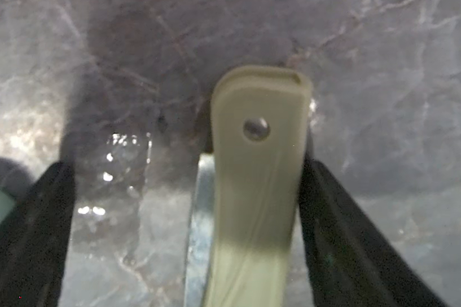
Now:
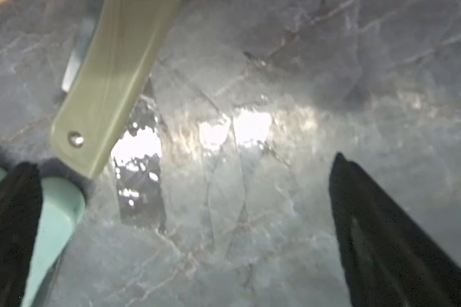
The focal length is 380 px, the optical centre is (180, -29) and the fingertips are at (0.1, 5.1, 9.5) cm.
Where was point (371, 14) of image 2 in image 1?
[450, 9]
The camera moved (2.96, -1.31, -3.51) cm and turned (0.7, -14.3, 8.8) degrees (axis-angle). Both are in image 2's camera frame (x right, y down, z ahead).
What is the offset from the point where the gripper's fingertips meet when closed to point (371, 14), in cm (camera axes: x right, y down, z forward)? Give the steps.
In image 1: (450, 9)
Lens distortion: small
Corrected for the turn = (450, 9) rotated by (-0.7, 14.3, -8.8) degrees = (632, -37)
Shift in x = 632 - 371 = 261 px
Pixels from centre = 632 - 180 = 452 px
Depth = (focal length * move right - pixels from centre * move ahead) / shift = (380 * 2.96 - 452 * (-3.51)) / 261 = (1124.8 - (-1586.52)) / 261 = 2711.32 / 261 = 10.4 cm
Right of the camera = (x - centre x) * depth / focal length = (371 - 180) * 10.4 / 380 = 5.2 cm
Down from the camera = (y - centre y) * depth / focal length = (14 - (-29)) * 10.4 / 380 = 1.2 cm
From the fingertips = (right, down, depth) - fingertips = (5.2, 1.2, 10.4) - (0.1, 5.1, 9.5) = (5.1, -3.9, 0.9) cm
If I closed now, would that point be between the fingertips? no
